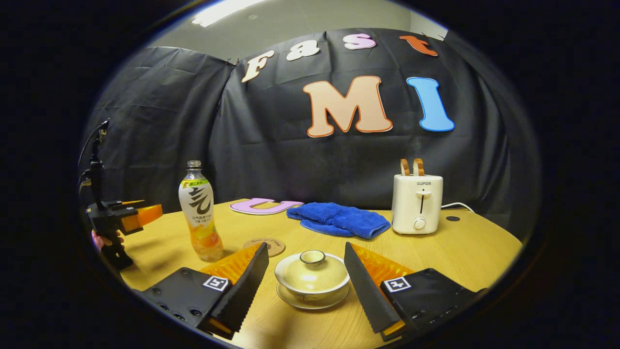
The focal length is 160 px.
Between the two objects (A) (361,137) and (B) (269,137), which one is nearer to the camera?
(A) (361,137)

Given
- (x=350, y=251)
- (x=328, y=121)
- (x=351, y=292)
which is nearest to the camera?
(x=350, y=251)

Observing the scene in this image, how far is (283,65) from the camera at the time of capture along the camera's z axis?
0.738 metres

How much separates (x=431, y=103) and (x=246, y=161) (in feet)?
3.461

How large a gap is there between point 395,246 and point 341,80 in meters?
0.798

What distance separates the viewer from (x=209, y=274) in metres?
0.067

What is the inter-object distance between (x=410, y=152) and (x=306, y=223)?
0.522 meters

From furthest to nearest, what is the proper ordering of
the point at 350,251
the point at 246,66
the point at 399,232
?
1. the point at 246,66
2. the point at 399,232
3. the point at 350,251

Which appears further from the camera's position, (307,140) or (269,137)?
(269,137)

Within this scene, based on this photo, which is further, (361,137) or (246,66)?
(246,66)

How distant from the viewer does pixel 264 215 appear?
614mm

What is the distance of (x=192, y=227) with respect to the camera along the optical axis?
0.213 m

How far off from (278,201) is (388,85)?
2.903ft

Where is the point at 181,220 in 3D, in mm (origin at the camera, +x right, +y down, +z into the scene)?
(-525, 195, 448)

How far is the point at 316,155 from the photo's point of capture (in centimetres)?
71.9

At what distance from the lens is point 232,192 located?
97.1cm

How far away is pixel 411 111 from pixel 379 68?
30.3 cm

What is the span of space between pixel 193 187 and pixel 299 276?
23.0 cm

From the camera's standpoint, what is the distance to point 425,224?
0.304 m

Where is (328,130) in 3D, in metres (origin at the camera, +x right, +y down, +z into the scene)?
(0.081, -0.245, 0.676)

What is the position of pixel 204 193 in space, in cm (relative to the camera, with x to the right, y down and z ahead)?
(-19.1, 3.1, 22.9)

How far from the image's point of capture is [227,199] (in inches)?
39.50

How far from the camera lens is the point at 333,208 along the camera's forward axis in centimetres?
53.7
